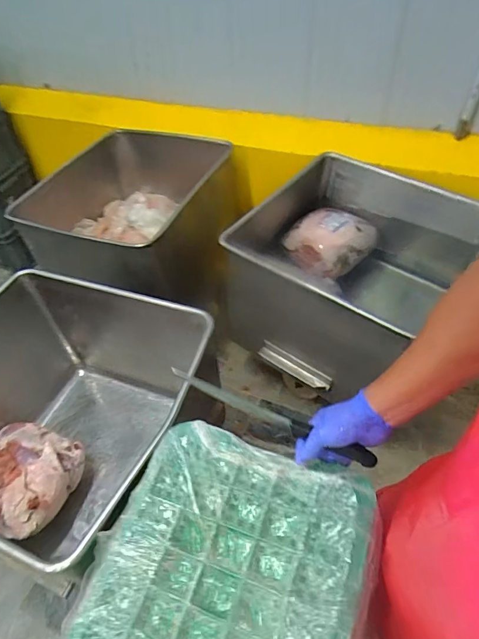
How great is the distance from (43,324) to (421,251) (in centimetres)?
132.1

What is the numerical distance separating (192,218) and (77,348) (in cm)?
62.1

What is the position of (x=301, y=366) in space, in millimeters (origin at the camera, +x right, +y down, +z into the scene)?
(201, 156, 1362)

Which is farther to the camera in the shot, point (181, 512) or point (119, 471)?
point (119, 471)

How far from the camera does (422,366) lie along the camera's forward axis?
51.6 cm

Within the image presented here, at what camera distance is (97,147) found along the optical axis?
68.24 inches

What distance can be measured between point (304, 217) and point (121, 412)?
954 millimetres

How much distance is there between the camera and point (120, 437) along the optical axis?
1.36 metres

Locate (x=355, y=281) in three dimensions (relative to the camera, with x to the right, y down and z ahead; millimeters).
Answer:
(393, -127, 1465)

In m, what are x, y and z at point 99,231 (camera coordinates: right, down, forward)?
(-0.595, -0.368, 1.737)

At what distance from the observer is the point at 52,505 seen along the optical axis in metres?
1.08

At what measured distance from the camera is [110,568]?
583 millimetres

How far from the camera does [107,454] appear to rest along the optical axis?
131.1 cm

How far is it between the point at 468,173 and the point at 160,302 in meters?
1.03

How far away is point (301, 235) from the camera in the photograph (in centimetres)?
146.8

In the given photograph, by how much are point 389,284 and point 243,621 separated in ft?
3.99

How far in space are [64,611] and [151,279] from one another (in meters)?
1.14

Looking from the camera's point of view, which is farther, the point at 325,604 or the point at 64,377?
the point at 64,377

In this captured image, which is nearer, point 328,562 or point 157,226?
point 328,562

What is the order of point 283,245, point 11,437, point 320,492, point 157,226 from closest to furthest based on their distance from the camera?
point 320,492, point 11,437, point 283,245, point 157,226

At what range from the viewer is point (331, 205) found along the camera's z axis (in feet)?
5.11

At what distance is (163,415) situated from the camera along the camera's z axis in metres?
1.41

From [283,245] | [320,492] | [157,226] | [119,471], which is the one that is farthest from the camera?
[157,226]
